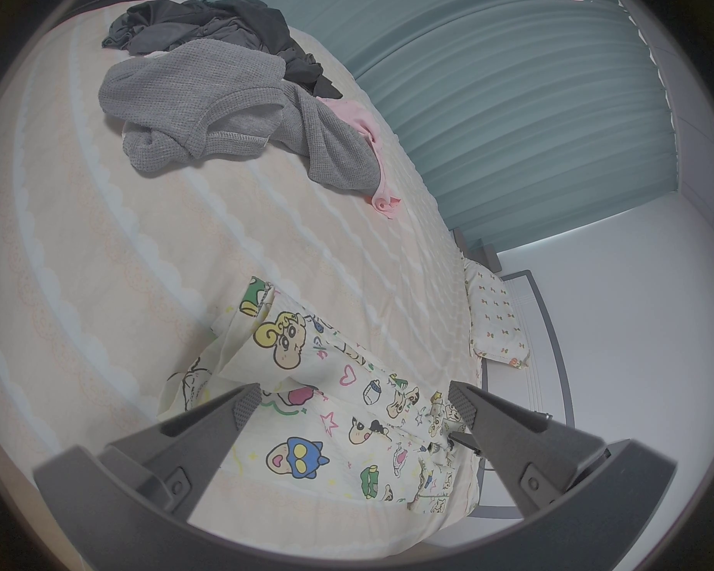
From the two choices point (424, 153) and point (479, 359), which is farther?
point (424, 153)

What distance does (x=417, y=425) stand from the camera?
247 millimetres

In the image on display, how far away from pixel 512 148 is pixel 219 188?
5.151ft

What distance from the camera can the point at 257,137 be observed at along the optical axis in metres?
0.178

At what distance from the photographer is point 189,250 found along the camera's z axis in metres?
0.132

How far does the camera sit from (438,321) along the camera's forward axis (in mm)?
530

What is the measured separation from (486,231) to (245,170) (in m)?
1.789

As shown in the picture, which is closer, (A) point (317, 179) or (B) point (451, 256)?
(A) point (317, 179)

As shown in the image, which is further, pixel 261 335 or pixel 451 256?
pixel 451 256

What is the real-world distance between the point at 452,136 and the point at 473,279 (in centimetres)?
90.0

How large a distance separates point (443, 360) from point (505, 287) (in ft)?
3.546

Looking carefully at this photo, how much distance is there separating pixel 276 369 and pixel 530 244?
2.025 metres

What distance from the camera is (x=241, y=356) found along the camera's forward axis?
116mm

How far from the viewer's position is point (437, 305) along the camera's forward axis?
558 mm

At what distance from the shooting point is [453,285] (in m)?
0.802

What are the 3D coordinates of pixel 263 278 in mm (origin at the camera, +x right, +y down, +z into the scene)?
(-89, -7, 179)

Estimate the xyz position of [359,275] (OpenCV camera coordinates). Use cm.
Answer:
(0.3, -1.5, 29.2)

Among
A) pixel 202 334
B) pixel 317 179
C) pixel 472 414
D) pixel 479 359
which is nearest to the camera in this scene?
pixel 472 414

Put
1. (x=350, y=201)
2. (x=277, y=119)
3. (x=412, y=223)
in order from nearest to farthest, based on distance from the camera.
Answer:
(x=277, y=119)
(x=350, y=201)
(x=412, y=223)

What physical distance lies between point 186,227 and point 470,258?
5.900 ft

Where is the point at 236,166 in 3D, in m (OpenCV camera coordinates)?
(-0.135, -0.134, 0.183)

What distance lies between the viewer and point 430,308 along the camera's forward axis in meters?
0.502

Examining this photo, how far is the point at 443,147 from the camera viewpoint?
1067mm
